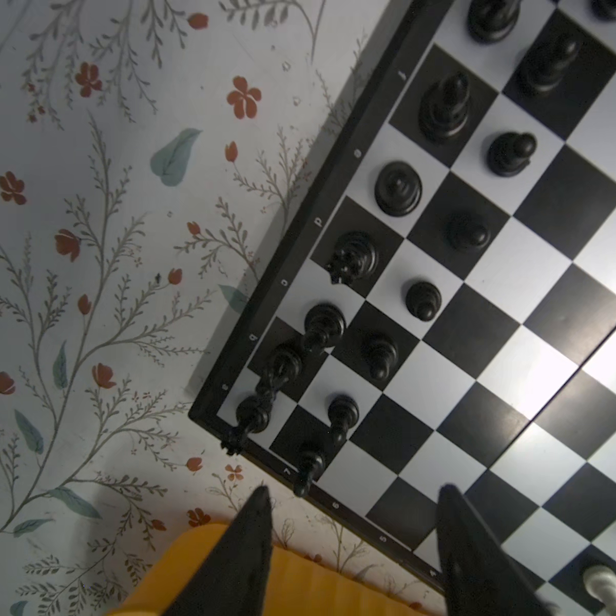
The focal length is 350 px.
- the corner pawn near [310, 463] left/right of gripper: left
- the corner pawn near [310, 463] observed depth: 18 cm
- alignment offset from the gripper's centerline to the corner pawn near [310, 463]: 2 cm to the left and 6 cm down
